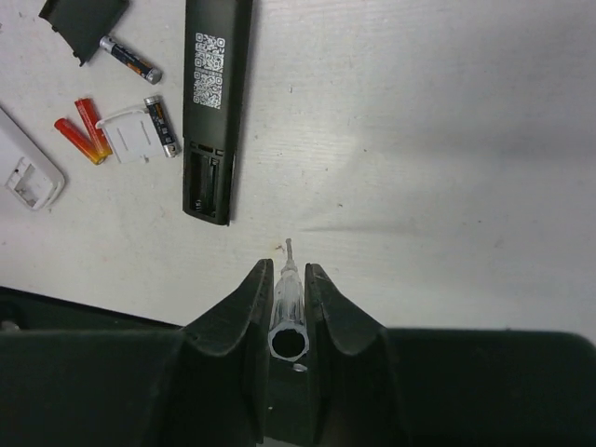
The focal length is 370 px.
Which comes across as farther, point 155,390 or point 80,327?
point 80,327

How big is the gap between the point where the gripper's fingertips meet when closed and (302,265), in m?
0.132

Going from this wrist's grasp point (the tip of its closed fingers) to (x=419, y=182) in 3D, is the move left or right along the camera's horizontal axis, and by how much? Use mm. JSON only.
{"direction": "right", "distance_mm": 78}

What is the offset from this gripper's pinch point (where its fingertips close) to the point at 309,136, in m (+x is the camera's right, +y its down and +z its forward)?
(0.011, -0.073, 0.082)

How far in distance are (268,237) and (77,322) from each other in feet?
0.935

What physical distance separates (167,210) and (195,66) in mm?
123

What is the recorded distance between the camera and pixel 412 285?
0.258 m

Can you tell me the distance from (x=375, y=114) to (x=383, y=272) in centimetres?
11.1

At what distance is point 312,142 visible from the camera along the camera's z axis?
233 mm

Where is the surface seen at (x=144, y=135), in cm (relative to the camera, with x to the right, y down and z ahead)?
(-11.1, -6.4, 26.7)

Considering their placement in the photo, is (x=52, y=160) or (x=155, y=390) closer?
(x=155, y=390)

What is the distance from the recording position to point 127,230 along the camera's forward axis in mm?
321

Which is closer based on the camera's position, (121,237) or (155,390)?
(155,390)

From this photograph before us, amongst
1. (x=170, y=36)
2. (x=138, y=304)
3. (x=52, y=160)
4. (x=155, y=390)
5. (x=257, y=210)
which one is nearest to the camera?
(x=155, y=390)

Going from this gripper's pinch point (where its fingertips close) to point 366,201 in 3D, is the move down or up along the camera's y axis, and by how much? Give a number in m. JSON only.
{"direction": "up", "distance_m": 0.032}

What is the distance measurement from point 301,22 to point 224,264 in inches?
7.43

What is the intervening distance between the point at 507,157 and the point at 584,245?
0.071 metres

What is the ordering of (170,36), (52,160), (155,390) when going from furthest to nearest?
(52,160)
(170,36)
(155,390)

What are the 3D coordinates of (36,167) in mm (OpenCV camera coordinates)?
(-213, -45, 297)

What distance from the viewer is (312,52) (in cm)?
20.8

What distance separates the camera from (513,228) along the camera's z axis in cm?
21.9

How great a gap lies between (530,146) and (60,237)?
39.4cm

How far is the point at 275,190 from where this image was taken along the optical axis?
0.843ft

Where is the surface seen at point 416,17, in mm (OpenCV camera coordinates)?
(61, -105, 185)

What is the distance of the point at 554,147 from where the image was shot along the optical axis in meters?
0.193

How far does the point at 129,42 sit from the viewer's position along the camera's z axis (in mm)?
239

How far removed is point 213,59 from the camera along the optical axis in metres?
0.212
